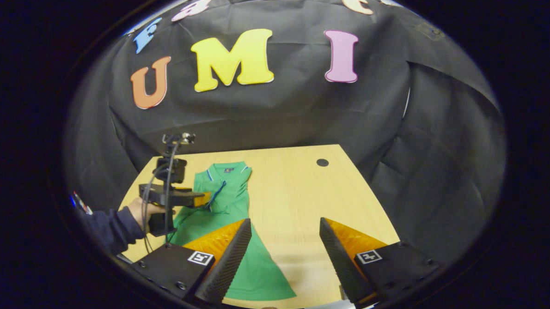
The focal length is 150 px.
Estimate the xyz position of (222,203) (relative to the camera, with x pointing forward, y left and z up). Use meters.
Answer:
(0.438, 0.175, -0.182)

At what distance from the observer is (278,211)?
16.52 inches

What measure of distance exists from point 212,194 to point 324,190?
1.303ft

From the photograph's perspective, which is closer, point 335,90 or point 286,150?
point 335,90

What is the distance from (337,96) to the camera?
0.571 meters

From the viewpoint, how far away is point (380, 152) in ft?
2.468

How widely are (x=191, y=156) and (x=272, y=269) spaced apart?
727 mm

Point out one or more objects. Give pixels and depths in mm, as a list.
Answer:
- bare desk [301, 190]: 494 mm

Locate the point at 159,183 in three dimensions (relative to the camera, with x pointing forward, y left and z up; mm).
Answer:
(533, 564, -153)

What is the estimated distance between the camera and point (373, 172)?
862 millimetres

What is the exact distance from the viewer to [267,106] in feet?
1.984

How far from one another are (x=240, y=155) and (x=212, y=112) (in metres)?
0.271

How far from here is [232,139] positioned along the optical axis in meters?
0.701

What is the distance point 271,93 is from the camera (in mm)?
570

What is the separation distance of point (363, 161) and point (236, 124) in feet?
2.539

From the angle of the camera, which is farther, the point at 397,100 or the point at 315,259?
the point at 397,100

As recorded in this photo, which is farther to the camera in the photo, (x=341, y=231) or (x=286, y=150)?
(x=286, y=150)

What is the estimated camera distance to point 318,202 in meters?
0.436
